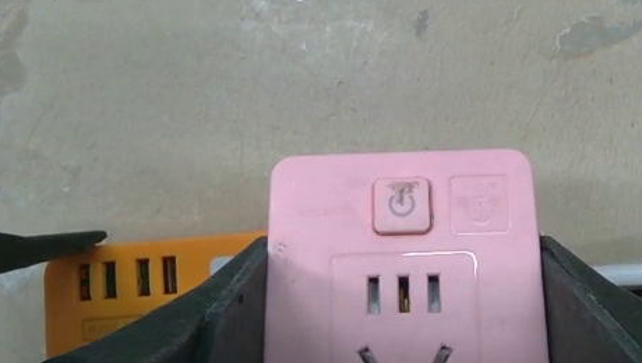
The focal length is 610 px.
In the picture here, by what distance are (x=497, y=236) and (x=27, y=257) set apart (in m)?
0.139

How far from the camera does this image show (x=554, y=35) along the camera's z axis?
0.215m

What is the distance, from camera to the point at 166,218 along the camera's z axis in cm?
25.2

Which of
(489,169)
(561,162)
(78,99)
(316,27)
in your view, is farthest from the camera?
(78,99)

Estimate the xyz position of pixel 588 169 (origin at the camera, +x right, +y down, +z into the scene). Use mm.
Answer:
(97, -4, 208)

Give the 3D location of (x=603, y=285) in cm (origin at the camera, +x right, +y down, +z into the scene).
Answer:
(5.3, 2.0, 10.8)

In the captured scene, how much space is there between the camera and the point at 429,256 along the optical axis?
0.407 feet

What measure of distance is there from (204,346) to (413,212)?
0.049 m

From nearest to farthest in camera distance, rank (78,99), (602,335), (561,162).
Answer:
(602,335) < (561,162) < (78,99)

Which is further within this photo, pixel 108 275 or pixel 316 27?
pixel 316 27

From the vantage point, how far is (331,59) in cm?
23.8

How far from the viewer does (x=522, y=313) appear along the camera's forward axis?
119mm

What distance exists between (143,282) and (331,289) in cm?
11.0

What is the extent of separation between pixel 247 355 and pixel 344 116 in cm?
13.0

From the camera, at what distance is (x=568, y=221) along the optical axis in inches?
8.21

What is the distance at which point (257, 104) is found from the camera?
9.66 inches

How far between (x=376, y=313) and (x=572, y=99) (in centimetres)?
13.2

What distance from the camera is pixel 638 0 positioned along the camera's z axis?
20.7cm

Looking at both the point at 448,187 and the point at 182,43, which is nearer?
the point at 448,187

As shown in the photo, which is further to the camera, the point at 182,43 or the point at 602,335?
the point at 182,43

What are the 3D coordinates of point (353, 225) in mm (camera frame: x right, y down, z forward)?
(7, 9, 128)

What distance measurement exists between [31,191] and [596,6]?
0.238m

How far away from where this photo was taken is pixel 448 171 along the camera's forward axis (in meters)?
0.126
